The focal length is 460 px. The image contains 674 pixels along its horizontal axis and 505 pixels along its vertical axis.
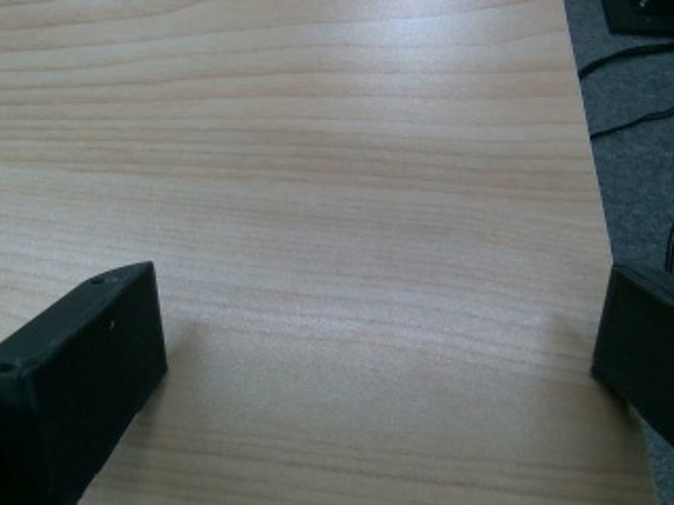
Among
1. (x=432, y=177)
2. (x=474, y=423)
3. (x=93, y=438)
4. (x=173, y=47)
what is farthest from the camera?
(x=173, y=47)

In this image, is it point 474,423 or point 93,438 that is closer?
point 93,438

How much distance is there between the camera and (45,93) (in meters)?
0.13

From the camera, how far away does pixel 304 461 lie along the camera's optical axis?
0.09 m

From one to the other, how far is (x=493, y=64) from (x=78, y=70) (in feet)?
0.41

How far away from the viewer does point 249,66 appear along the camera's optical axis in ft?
0.45

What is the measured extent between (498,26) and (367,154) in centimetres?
6.7

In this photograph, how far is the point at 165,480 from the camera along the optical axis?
8.8cm

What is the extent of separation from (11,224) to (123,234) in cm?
2.9

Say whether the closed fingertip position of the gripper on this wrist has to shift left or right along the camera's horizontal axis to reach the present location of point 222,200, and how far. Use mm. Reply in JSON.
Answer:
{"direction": "left", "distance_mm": 39}

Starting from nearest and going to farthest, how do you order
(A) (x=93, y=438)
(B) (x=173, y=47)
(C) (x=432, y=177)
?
(A) (x=93, y=438) < (C) (x=432, y=177) < (B) (x=173, y=47)

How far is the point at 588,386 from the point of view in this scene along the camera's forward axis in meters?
0.10

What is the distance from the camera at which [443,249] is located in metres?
0.11

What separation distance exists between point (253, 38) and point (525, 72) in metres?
0.08

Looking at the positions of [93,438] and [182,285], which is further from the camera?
[182,285]

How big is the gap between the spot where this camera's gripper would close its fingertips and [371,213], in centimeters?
1.6

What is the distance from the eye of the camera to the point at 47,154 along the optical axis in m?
0.12

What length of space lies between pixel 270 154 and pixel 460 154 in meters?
0.05

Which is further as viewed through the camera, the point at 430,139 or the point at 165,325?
the point at 430,139

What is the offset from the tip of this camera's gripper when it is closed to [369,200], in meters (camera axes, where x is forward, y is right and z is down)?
(0.004, -0.001, -0.020)

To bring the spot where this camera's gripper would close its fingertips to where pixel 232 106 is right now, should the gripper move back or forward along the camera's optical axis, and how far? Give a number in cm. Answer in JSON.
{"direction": "forward", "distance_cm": 1.9}

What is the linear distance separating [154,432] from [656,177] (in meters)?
1.11

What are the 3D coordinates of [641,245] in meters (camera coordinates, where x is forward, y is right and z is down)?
(0.871, 0.586, -0.014)

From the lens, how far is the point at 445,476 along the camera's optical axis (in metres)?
0.09

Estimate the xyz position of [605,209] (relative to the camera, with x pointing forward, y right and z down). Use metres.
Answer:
(0.909, 0.538, -0.087)

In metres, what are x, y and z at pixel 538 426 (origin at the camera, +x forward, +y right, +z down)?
(0.092, 0.041, 0.035)

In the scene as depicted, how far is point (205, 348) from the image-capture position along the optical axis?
10.0 centimetres
